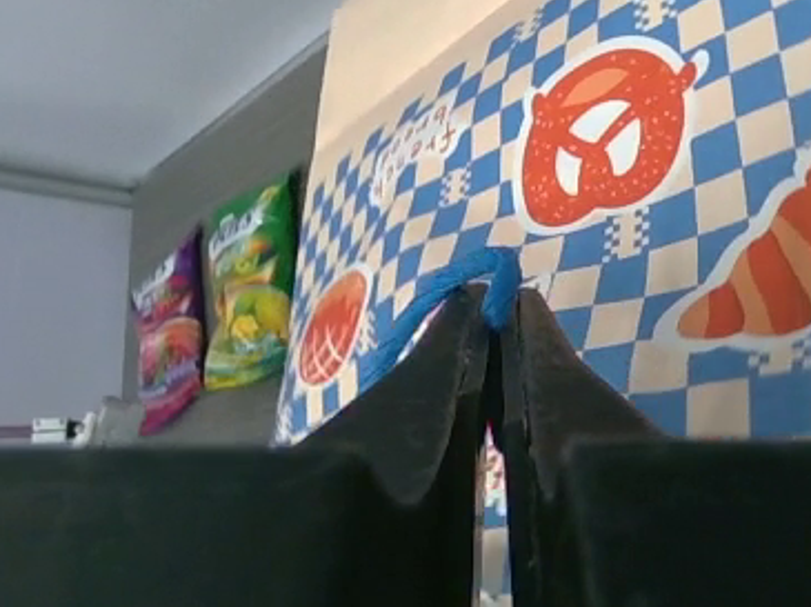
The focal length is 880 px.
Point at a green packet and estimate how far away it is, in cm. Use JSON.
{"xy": [249, 247], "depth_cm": 68.7}
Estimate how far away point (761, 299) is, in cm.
18.7
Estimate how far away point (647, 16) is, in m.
0.237
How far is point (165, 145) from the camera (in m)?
0.936
